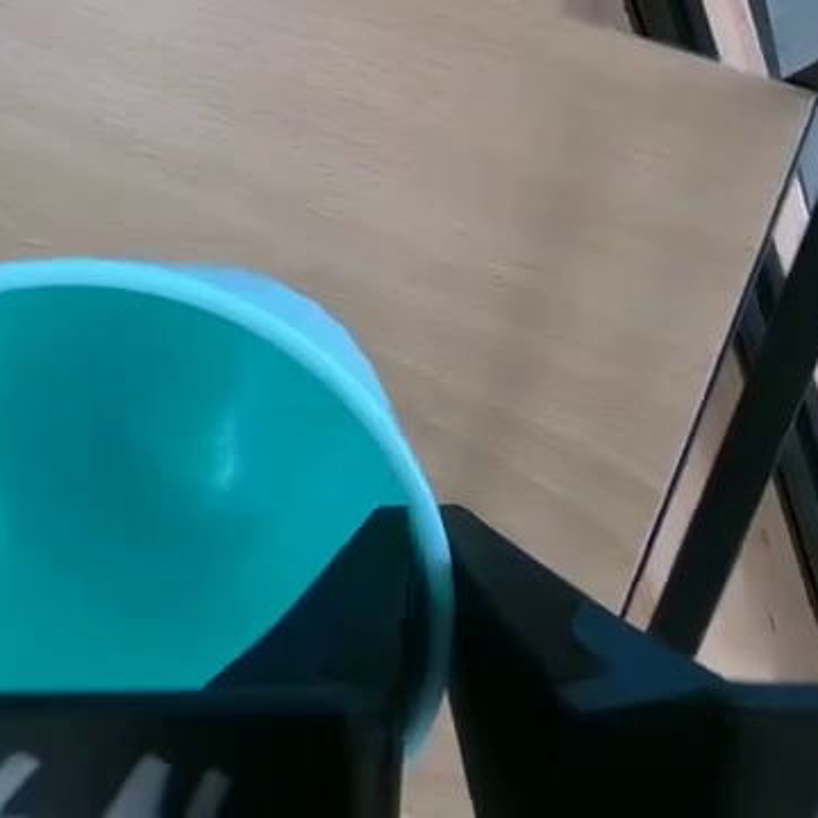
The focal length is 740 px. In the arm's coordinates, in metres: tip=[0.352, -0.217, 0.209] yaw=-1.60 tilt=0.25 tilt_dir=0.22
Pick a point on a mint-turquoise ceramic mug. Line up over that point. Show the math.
Mint-turquoise ceramic mug: pixel (78, 457)
Going straight down, the gripper lands at: (418, 443)
Gap right in the picture ≈ -0.067 m
Gap up in the picture ≈ 0.005 m
Picture right, in the arm's axes = (cos(yaw), sin(yaw)) = (cos(-1.60), sin(-1.60)) = (-0.029, -1.000)
Picture up, in the arm's axes = (-sin(yaw), cos(yaw)) = (1.000, -0.029)
Move = gap right × picture right + gap up × picture up = -0.067 × (-0.029, -1.000) + 0.005 × (1.000, -0.029) = (0.007, 0.067) m
Target = tip + move = (0.352, -0.217) + (0.007, 0.067) = (0.359, -0.150) m
Length of the move = √(0.007² + 0.067²) = 0.067 m
Lined up before the move (within 0.02 m)? 0.067 ≥ 0.02, so no
